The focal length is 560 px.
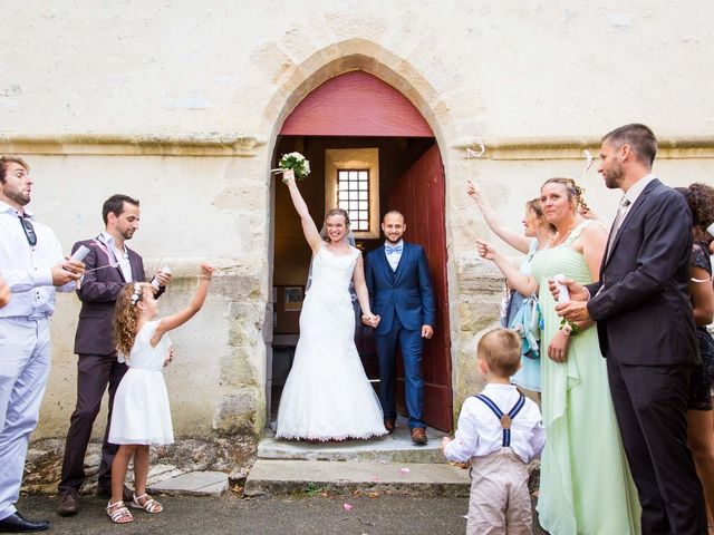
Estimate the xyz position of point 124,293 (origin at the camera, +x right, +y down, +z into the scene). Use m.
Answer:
(-1.49, 0.17, 3.59)

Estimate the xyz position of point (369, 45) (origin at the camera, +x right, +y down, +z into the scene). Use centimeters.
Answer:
(12, -204, 514)

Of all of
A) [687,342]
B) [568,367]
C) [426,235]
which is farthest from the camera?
[426,235]

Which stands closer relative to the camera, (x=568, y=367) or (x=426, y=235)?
(x=568, y=367)

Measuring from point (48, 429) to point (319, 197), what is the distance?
6.01 meters

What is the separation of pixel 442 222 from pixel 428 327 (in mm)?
1034

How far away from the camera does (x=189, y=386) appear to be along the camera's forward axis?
4711mm

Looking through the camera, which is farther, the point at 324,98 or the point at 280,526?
the point at 324,98

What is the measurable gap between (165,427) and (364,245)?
20.2 ft

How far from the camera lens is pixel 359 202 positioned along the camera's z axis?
9.94 metres

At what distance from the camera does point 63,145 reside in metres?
4.92

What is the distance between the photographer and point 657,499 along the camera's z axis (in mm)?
2676

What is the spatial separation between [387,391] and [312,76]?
2983mm

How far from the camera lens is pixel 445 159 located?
5.21 m

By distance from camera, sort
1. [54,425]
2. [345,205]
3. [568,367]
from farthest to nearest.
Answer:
[345,205] > [54,425] > [568,367]

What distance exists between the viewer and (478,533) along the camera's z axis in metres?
2.43

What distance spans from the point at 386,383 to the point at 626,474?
2.37 m

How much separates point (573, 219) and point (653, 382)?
1.16 m

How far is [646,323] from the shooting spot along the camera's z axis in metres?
2.64

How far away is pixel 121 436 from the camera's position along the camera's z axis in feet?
11.1

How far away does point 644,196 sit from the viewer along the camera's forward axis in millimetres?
2748

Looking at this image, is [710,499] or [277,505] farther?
[277,505]

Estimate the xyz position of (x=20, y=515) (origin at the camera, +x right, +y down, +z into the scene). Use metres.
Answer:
(-2.03, 1.49, 3.38)
